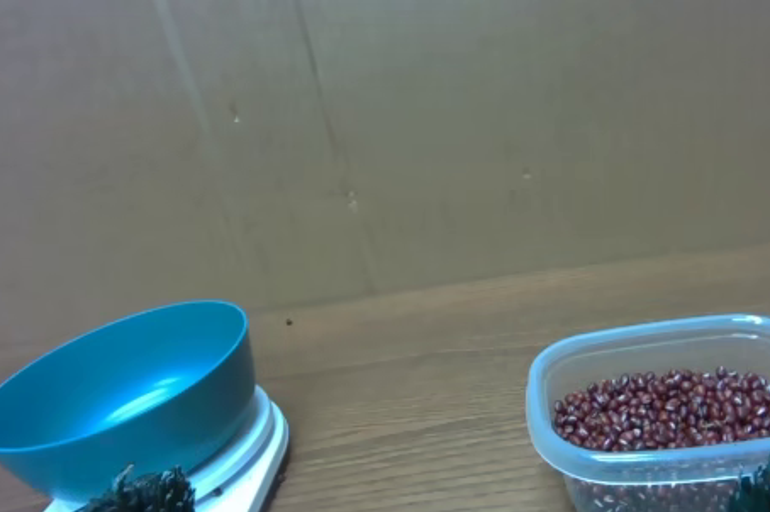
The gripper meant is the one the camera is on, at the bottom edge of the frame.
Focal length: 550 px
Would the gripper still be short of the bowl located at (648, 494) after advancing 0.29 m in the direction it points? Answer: no
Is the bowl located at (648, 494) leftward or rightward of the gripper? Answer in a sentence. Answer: To grasp the bowl located at (648, 494), the jaws have to slide right.
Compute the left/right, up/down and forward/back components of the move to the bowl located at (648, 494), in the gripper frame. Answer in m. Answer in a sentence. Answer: Shift 0.09 m to the right, 0.12 m down and 0.12 m forward.
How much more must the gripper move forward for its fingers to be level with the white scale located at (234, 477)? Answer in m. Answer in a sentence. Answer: Along the tool axis, the white scale sits beyond the tool tip by 0.20 m.
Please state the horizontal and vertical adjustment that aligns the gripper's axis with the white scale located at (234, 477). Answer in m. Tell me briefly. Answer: It's 0.15 m to the left and 0.18 m down.
